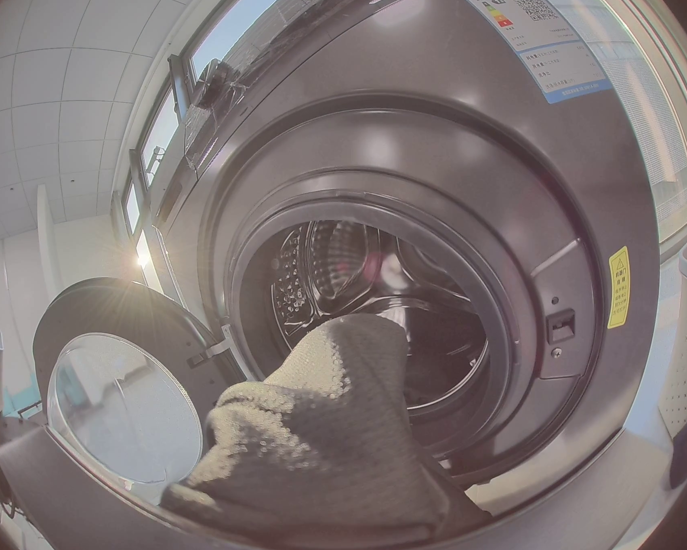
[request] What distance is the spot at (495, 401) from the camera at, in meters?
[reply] I'd estimate 0.139 m.
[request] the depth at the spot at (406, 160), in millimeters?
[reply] Looks like 124 mm.
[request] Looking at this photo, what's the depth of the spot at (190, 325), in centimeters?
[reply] Looks like 26.1 cm.
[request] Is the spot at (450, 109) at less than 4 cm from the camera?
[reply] nope
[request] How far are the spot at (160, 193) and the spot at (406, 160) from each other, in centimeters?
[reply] I'd say 37.4 cm.
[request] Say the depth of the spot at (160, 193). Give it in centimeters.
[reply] Roughly 25.6 cm.
